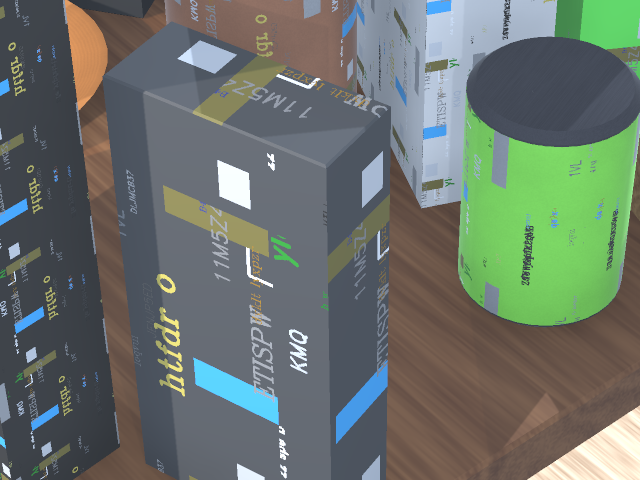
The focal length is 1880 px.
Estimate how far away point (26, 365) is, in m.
0.713
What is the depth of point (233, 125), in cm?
62.3
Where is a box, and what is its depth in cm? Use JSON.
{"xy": [252, 261], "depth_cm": 65.7}
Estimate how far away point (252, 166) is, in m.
0.627
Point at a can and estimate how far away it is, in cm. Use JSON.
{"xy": [547, 180], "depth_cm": 77.4}
